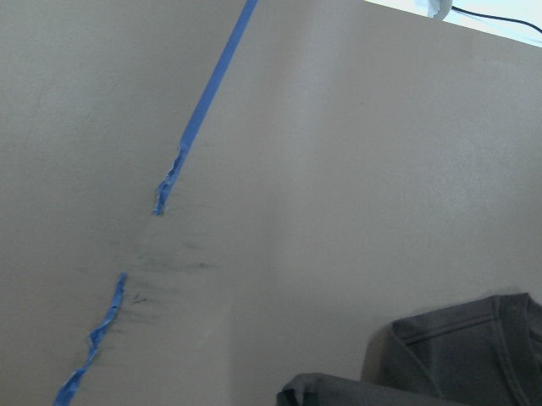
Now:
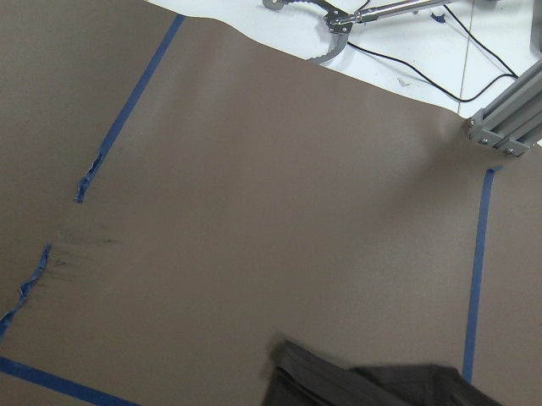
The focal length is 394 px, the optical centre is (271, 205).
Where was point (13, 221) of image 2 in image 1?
[77, 243]
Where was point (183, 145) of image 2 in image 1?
[286, 132]
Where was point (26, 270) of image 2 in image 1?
[96, 310]
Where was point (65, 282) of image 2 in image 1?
[148, 326]
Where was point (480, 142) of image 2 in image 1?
out of view
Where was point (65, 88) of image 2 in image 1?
[132, 71]
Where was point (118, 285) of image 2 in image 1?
[220, 328]
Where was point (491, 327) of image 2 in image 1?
out of view
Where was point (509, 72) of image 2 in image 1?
out of view
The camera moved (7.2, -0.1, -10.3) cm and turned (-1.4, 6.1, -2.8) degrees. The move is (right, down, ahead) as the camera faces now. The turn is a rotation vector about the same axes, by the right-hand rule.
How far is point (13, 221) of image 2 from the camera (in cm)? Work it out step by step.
Same point in image 1: (77, 243)
Lens distortion: small
With the camera's turn undone = (77, 243) rotated by (1.4, -6.1, 2.8) degrees = (21, 224)
Parallax in x = 21 - 13 = 8 px, too small to triangulate
Depth by eye ~ 35.1 cm
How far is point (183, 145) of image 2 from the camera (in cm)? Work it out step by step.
Same point in image 1: (286, 132)
Lens distortion: small
With the camera's turn undone = (286, 132) rotated by (1.4, -6.1, 2.8) degrees = (248, 122)
Parallax in x = 248 - 183 = 65 px
Pixels from centre = 248 - 271 = -23 px
Depth = (focal length * move right - pixels from centre * move ahead) / parallax = (394 * 7.2 - (-23) * (-10.3)) / 65 = (2836.8 - 236.9) / 65 = 2599.9 / 65 = 40.0 cm
